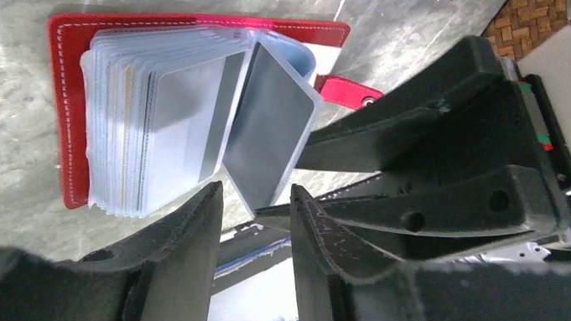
Question: Give the lateral move that would center the gripper on the woven divider at x=532, y=16.
Answer: Right 23.5cm

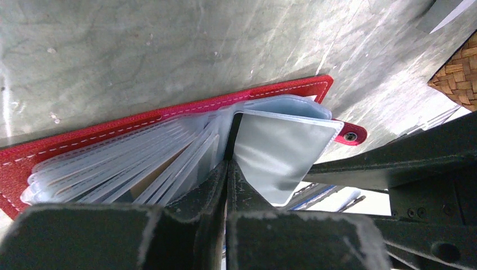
Question: Give the lateral move that would center the gripper on the woven divider at x=454, y=80.
Answer: Right 23.4cm

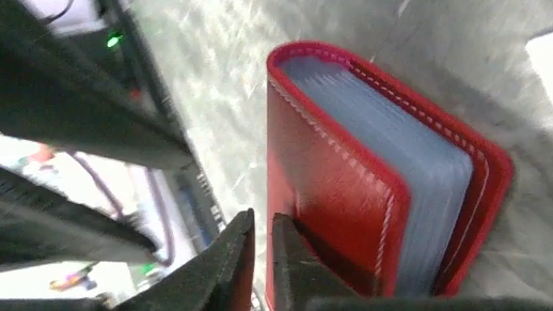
Question: Give the lateral move that would center the gripper on the wallet at x=390, y=181.
Answer: Right 2.8cm

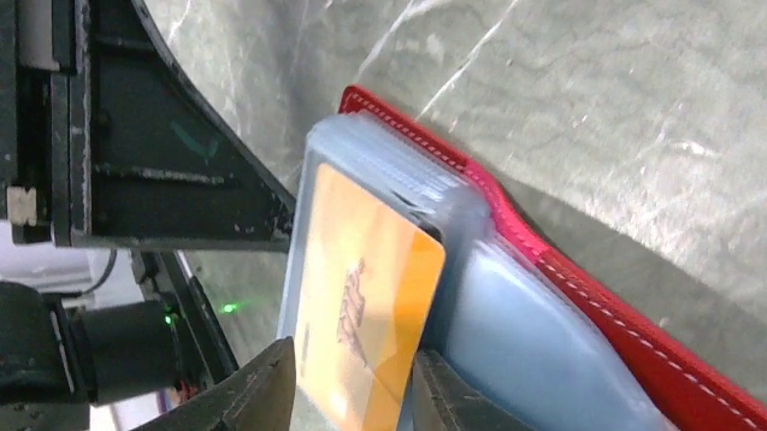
Question: Give the lateral move that would center the gripper on the red cover at x=703, y=402.
Answer: Right 7.2cm

